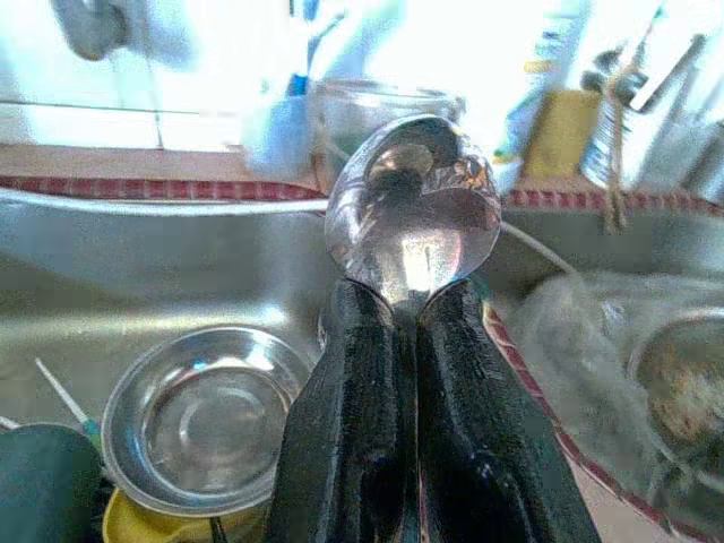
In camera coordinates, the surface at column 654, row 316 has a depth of 47.0 cm.
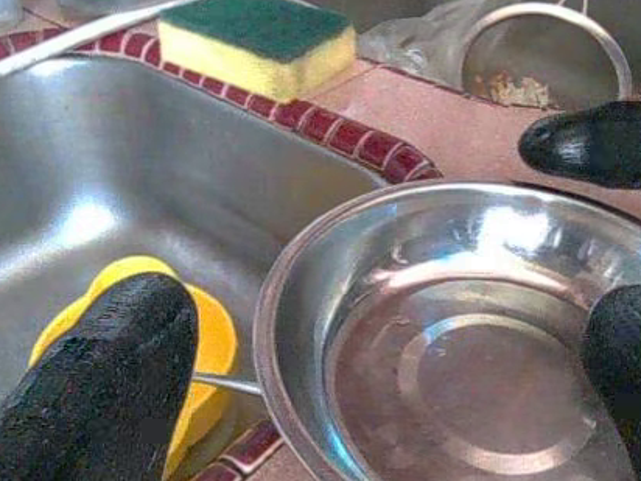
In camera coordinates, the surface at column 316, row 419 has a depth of 17.1 cm.
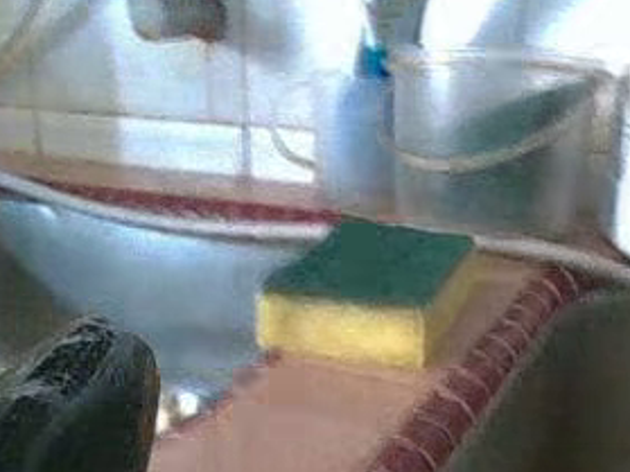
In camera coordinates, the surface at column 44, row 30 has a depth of 69.8 cm.
